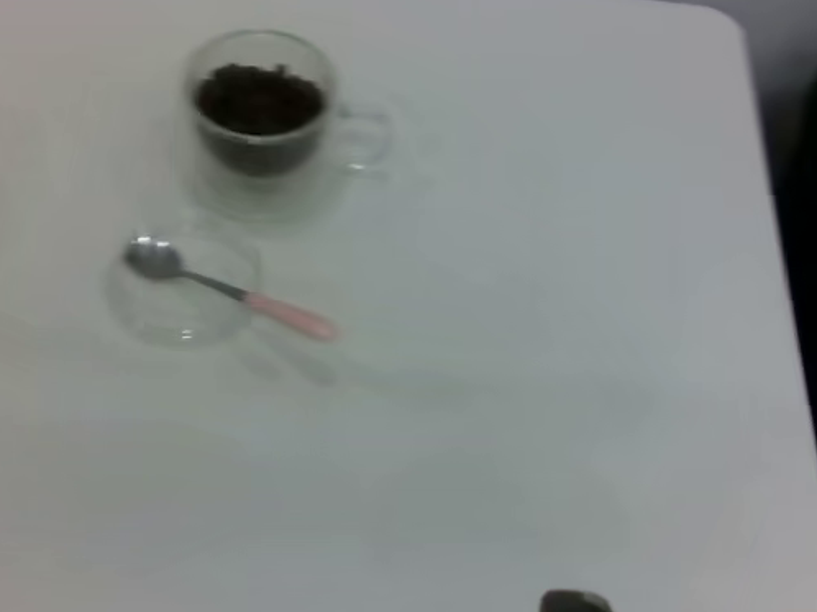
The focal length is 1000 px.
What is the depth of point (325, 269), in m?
0.57
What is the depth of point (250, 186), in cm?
58.5
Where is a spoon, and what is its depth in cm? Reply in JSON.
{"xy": [153, 256], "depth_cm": 56.7}
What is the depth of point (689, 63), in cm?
68.7
